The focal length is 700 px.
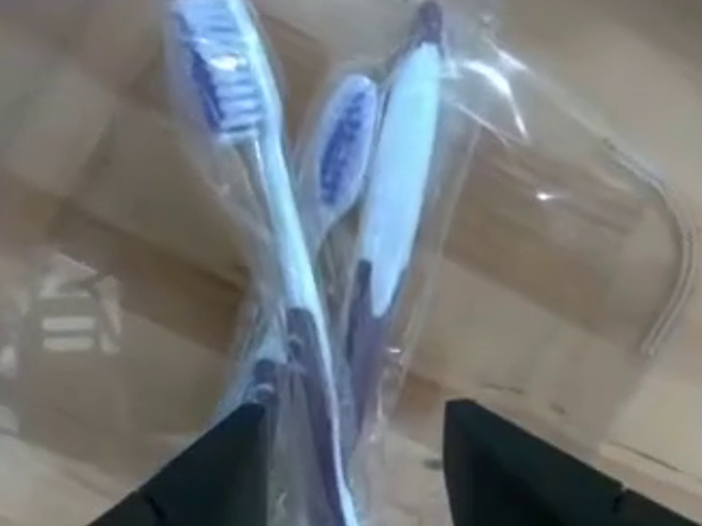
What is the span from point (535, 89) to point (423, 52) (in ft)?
0.112

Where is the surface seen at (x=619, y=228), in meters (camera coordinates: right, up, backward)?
(0.066, 0.008, -0.176)

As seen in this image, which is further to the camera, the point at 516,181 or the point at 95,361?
the point at 516,181

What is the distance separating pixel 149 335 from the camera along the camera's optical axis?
153 mm

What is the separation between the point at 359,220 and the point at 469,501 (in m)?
0.068

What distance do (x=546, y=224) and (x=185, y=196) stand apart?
86mm

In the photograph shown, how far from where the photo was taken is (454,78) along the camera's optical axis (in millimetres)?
167

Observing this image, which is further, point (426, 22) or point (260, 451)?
point (426, 22)

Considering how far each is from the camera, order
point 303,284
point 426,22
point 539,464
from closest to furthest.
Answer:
point 539,464 < point 303,284 < point 426,22

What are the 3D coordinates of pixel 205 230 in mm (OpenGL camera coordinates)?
(-33, 7, -156)

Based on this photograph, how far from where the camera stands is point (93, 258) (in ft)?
0.496

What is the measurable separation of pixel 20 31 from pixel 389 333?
107 mm

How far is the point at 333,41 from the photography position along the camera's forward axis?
0.158 m

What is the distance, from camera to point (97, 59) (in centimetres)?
15.1

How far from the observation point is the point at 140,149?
15.3cm

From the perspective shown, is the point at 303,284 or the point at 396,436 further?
the point at 396,436

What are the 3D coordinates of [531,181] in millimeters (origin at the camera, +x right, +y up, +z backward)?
(43, 19, -172)

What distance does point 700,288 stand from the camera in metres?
0.181

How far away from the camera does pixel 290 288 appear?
0.135 meters

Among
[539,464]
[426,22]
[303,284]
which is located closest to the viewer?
[539,464]

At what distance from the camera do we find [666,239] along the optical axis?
17.9 cm

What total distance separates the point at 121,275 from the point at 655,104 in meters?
0.134
